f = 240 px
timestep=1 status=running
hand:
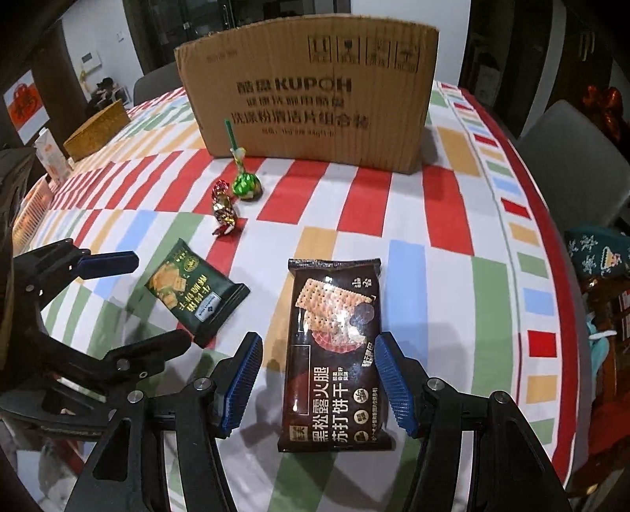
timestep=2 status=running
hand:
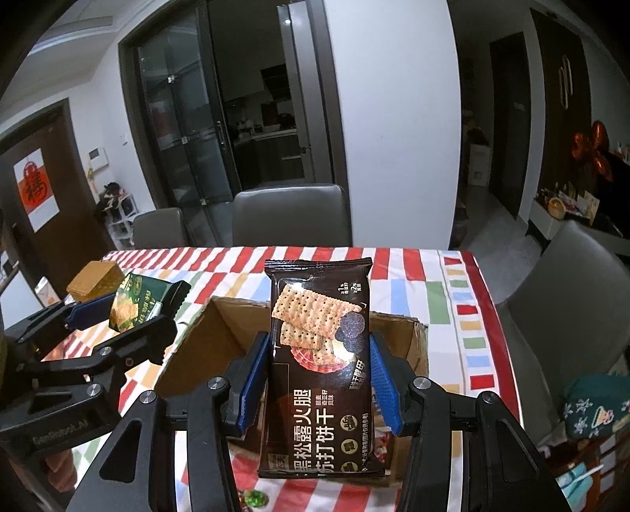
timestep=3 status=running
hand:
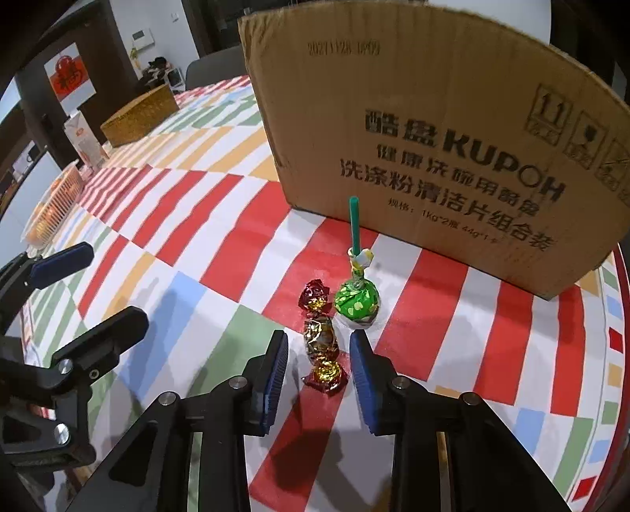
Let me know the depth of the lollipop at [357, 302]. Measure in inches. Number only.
5.0
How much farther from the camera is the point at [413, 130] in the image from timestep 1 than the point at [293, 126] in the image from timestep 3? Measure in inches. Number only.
1.9
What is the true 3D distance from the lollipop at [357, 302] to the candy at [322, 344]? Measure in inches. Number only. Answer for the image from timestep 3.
1.1
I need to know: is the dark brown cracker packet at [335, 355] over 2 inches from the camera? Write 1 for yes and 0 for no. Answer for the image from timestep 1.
1
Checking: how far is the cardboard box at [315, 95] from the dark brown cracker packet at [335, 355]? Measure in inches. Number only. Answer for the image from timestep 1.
7.6
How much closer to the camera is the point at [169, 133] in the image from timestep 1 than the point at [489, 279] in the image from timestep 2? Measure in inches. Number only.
41.6
